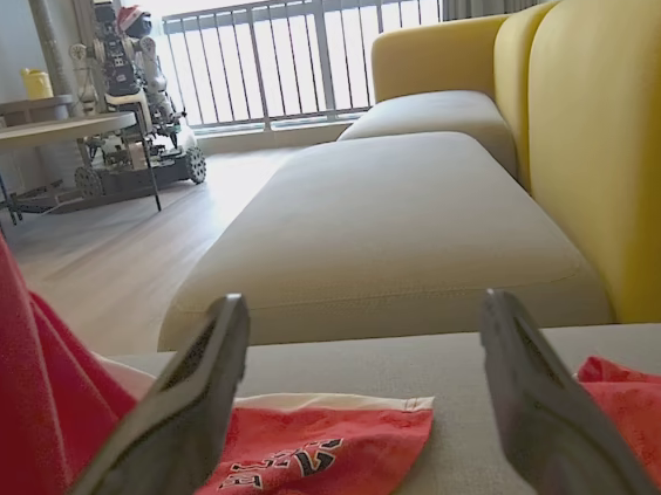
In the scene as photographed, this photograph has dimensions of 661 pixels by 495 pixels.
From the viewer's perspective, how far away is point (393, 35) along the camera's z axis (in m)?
2.544

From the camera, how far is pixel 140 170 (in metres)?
2.719

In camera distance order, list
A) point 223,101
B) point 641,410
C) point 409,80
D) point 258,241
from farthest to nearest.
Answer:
point 223,101 → point 409,80 → point 258,241 → point 641,410

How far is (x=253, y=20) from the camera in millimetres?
3442

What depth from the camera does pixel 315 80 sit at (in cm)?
347.2

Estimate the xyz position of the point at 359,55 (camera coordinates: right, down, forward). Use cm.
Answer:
(17.4, -113.2, 337.7)

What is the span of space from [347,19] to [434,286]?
9.792 feet

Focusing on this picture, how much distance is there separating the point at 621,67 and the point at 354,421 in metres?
0.472

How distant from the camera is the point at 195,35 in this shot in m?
3.552

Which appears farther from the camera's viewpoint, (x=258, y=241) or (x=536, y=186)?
(x=536, y=186)

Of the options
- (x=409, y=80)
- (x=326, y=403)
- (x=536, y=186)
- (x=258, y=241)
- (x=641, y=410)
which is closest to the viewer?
(x=641, y=410)

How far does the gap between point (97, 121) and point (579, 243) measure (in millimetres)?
1903

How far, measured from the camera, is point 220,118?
3.691 meters

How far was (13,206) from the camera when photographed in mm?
2655

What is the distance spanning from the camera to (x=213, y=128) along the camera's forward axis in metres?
3.696

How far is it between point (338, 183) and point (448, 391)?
74.4 cm

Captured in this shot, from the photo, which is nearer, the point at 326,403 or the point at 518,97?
the point at 326,403

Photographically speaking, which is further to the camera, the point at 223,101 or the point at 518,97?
the point at 223,101

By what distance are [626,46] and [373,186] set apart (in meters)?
0.536

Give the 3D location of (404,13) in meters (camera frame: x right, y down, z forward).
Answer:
(0.427, -1.331, 3.230)

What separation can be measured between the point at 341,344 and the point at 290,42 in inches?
127.30

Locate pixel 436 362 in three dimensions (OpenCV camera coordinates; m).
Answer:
(0.079, 0.085, 0.434)

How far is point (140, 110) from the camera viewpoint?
263.6 cm
